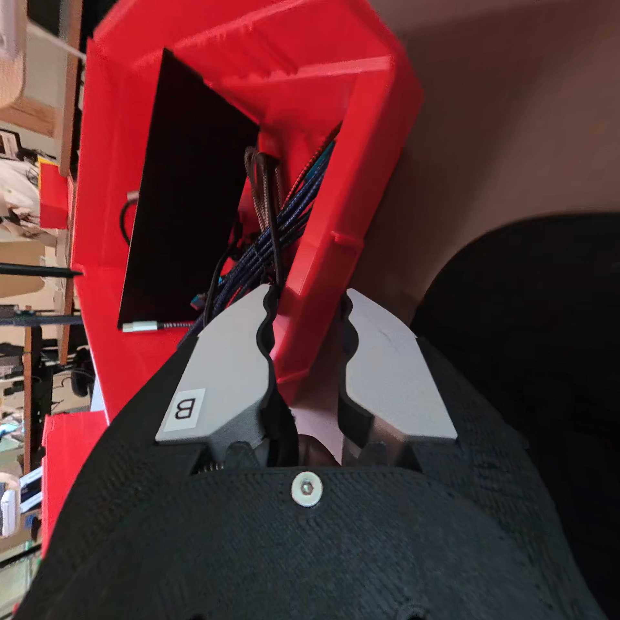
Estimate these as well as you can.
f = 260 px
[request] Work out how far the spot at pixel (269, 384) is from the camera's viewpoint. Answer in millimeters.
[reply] 79 mm
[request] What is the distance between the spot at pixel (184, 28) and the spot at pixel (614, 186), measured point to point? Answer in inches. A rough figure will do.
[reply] 8 in
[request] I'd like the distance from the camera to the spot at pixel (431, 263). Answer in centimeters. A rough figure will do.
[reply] 13 cm
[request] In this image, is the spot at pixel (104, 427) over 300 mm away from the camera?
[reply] yes
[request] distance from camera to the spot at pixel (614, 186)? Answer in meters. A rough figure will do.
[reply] 0.09 m
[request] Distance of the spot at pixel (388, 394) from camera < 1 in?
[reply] no
